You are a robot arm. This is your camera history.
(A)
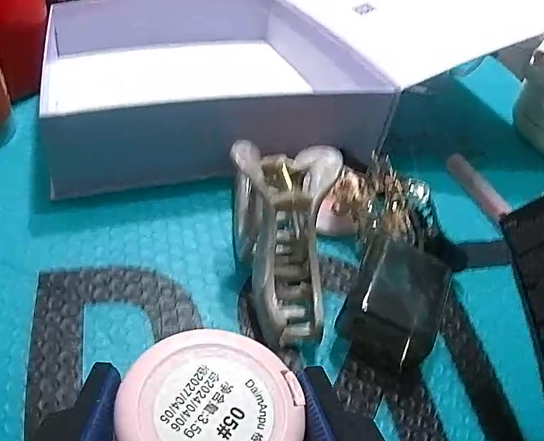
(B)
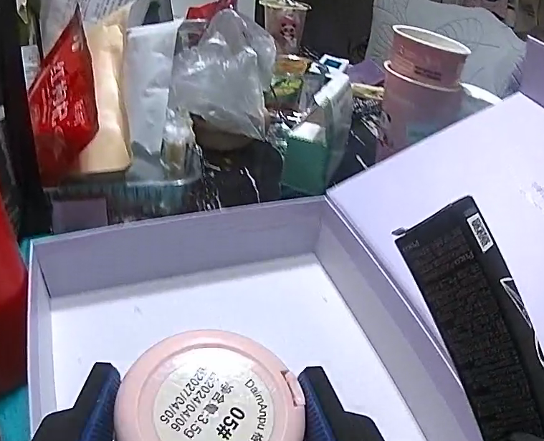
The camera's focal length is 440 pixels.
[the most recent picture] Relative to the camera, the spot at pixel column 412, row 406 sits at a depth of 0.257 m.
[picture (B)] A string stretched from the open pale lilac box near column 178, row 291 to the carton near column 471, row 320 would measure 0.237 m.
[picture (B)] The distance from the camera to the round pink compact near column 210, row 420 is 0.096 m.
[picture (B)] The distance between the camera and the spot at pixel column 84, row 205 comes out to 0.356 m.
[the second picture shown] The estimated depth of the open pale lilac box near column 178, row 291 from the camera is 0.316 m.
